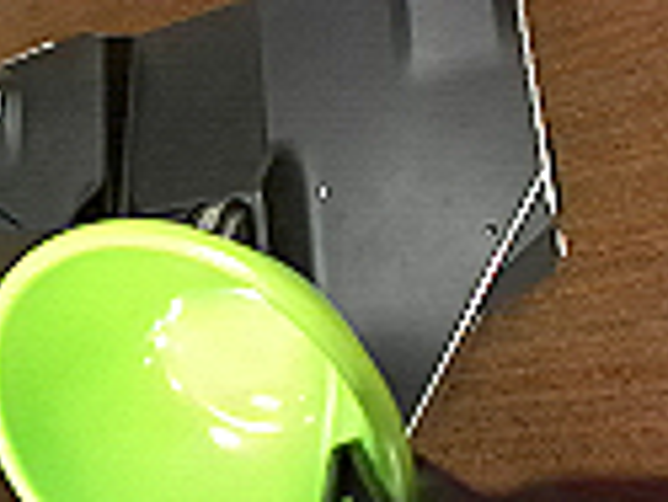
Looking through the camera, the green bowl located at column 173, row 365 is about 0.167 m away.
distance from the green bowl located at column 173, row 365 to the spot at pixel column 195, row 365 is roughly 0.008 m
From the viewpoint of this photo, the spot at pixel column 195, row 365 is 0.167 m away.
Along the camera's viewing axis, the spot at pixel column 296, row 120 is 0.440 m out.
The range offset of the spot at pixel column 307, row 88 beyond the spot at pixel column 82, row 381 is 0.288 m.
Looking at the spot at pixel column 451, row 248 and the spot at pixel column 125, row 291, what sits nearer the lens is the spot at pixel column 125, row 291.
The spot at pixel column 371, row 98 has a depth from the camera of 0.428 m.
